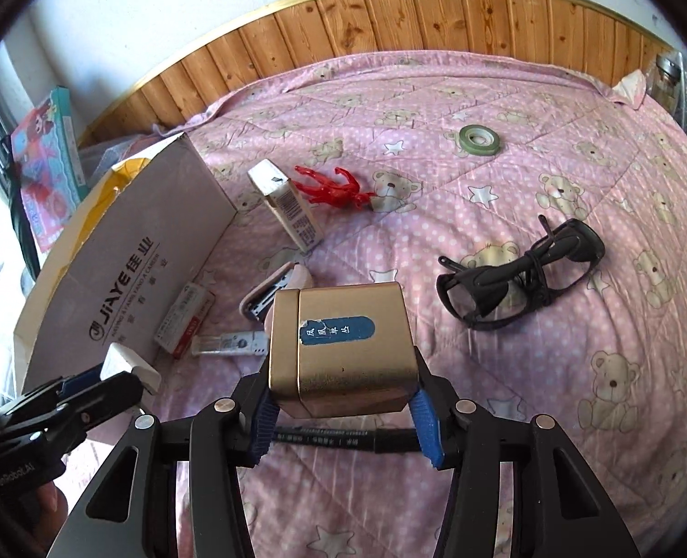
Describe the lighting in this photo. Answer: daylight, brightest at the left edge
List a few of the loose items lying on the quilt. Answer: black-framed glasses, tape roll, red tangled item, small boxes, black pen
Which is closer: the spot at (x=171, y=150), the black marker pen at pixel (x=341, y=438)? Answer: The black marker pen at pixel (x=341, y=438)
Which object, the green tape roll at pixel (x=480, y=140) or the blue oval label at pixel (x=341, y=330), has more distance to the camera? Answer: The green tape roll
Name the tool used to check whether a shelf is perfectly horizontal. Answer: a spirit level
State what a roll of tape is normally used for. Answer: sticking or sealing things
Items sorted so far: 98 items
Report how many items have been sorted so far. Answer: 98 items have been sorted so far.
